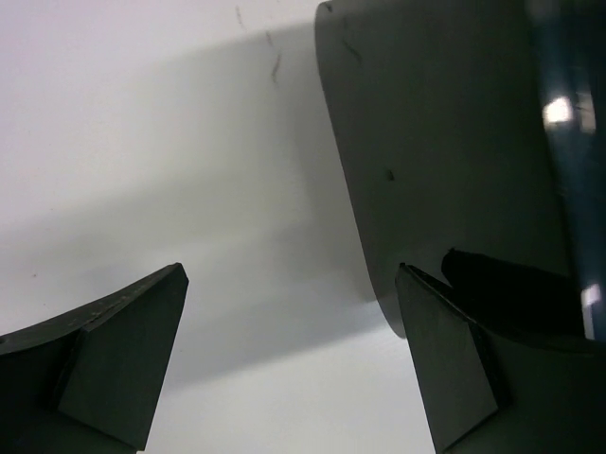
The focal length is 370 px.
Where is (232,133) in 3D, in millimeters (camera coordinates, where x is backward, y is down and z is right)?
(-241, -61, -48)

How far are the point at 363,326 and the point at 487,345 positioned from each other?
188mm

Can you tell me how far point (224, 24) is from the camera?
23.5 centimetres

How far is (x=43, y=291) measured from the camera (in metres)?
0.238

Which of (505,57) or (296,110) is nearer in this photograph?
(505,57)

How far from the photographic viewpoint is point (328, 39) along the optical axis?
0.701 feet

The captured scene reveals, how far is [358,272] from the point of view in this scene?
0.257 m

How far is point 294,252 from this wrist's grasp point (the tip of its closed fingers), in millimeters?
102

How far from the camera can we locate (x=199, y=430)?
25.5 centimetres

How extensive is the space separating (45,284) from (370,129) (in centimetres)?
22.5

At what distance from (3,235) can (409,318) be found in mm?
251

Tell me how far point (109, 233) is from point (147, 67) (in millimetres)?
109

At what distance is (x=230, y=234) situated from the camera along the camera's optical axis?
0.246m

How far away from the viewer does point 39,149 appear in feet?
0.757

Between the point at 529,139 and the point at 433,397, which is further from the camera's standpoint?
the point at 433,397

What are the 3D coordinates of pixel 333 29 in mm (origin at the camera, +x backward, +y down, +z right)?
(-201, -108, 15)

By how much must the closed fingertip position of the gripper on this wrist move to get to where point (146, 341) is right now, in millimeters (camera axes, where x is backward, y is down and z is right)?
(35, 17, -43)

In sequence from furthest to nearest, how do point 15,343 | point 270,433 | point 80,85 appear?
1. point 270,433
2. point 80,85
3. point 15,343

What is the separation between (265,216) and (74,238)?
0.124 meters

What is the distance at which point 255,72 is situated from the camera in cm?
23.9

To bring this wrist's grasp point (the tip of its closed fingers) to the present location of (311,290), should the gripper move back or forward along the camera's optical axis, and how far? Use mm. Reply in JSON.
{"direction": "forward", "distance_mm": 105}

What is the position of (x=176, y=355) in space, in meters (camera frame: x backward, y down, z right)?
(-0.250, 0.086, -0.088)

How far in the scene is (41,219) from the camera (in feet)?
0.769

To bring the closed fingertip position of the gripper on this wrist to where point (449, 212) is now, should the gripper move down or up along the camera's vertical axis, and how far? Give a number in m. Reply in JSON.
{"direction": "up", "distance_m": 0.023}

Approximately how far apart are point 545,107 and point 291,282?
0.652ft

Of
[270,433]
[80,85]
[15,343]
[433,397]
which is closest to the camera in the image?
[15,343]
